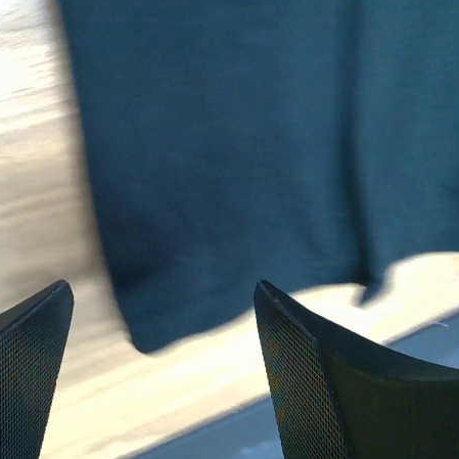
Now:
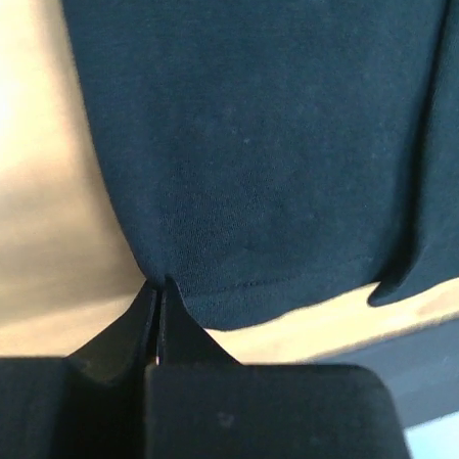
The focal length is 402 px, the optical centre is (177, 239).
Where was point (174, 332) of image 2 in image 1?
on the gripper
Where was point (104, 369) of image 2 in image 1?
on the gripper
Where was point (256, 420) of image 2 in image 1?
on the gripper
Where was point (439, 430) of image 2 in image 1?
hidden
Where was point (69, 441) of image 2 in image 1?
on the gripper
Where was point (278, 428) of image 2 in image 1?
on the gripper
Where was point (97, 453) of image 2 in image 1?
on the gripper
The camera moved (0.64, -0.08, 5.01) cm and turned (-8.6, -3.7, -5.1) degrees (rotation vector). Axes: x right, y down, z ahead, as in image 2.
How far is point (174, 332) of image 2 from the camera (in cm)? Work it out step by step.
Same point in image 1: it moves with the camera, so can't triangulate
Estimated depth ≈ 9.5 cm
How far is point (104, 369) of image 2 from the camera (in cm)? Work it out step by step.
Same point in image 1: it moves with the camera, so can't triangulate
Estimated depth ≈ 7.3 cm
